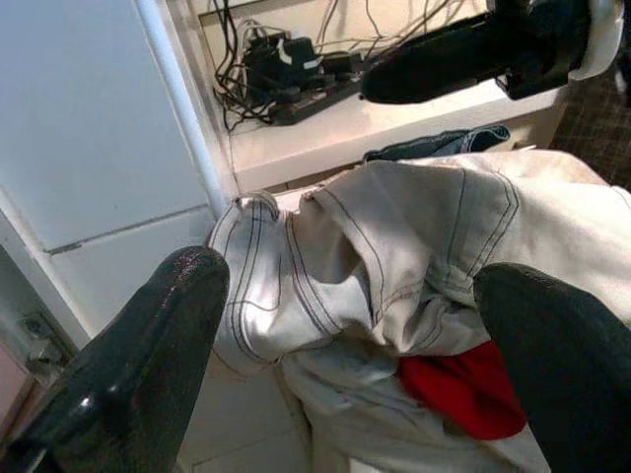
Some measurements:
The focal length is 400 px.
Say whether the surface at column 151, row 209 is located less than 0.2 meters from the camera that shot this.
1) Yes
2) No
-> 2
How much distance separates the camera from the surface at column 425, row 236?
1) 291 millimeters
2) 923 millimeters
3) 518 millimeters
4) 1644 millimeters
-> 1
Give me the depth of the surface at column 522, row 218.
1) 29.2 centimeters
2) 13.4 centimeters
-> 1
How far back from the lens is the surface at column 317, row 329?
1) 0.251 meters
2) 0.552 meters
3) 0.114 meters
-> 1
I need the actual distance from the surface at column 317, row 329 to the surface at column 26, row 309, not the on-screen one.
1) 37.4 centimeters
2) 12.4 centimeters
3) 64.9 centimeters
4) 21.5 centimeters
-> 4
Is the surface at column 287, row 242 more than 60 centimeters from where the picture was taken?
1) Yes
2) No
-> 2
